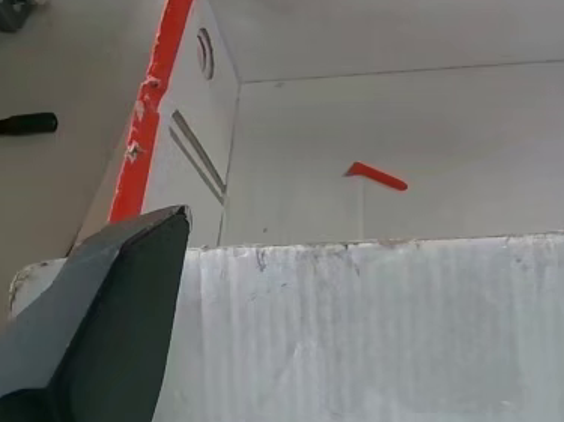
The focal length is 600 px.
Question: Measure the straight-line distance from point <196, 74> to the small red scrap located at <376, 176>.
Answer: About 92mm.

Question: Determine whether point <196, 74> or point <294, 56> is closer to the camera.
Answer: Point <196, 74> is nearer.

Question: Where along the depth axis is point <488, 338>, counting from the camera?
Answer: 137mm, roughly.

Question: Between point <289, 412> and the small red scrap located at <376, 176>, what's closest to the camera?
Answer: Point <289, 412>, it seems.

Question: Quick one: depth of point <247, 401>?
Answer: 149mm or so.

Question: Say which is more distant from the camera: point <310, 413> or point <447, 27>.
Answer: point <447, 27>

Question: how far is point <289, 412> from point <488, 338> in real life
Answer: Looks like 51mm.

